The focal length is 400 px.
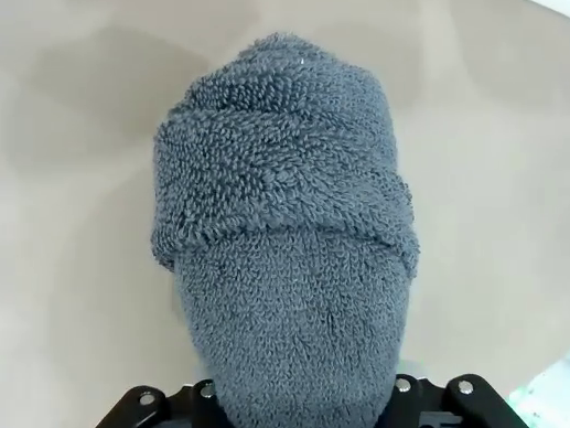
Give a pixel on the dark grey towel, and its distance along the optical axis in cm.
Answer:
(288, 301), 8.4 cm

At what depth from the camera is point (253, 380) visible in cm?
8.6

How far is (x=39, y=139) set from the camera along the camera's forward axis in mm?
137

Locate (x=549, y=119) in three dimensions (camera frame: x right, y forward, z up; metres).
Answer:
(0.202, 0.254, 0.074)

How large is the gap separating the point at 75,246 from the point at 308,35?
138mm

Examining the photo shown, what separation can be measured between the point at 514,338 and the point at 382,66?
0.745 ft

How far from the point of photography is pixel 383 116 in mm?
98

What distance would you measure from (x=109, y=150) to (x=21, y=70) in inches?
2.08

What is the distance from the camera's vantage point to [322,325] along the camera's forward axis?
84mm

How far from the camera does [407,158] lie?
0.669 feet

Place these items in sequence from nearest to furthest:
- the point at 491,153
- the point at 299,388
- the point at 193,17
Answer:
the point at 299,388
the point at 193,17
the point at 491,153

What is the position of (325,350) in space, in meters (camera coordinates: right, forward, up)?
(0.009, 0.084, -0.030)

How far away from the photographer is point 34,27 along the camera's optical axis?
12.9cm

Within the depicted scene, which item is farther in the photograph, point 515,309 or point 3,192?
point 515,309

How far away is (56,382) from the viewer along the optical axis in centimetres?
14.8

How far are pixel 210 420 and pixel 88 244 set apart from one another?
3.75 inches

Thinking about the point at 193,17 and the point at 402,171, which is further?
the point at 402,171

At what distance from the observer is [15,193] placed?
0.446 feet
